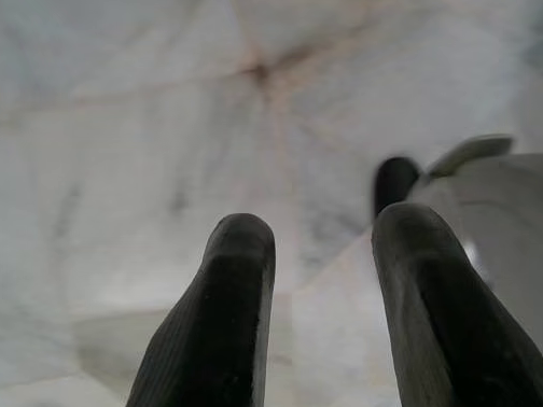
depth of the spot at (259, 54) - 61.0 centimeters
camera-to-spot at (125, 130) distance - 64.3 centimeters
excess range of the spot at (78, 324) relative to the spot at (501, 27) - 11.9 centimeters
